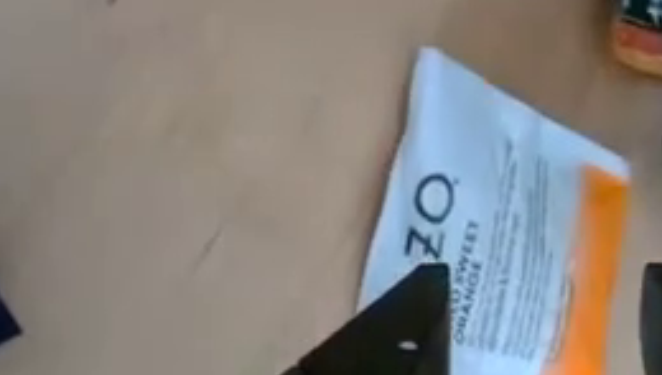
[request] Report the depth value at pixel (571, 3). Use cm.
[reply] Around 19.5 centimetres.
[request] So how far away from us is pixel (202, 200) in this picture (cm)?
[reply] Around 14.7 centimetres.
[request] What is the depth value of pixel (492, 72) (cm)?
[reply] Around 18.2 centimetres.
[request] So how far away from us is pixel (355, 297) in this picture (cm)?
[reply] Around 16.7 centimetres.
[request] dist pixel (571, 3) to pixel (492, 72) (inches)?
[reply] Around 1.3 inches.
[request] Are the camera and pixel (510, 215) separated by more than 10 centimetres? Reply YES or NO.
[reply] YES.
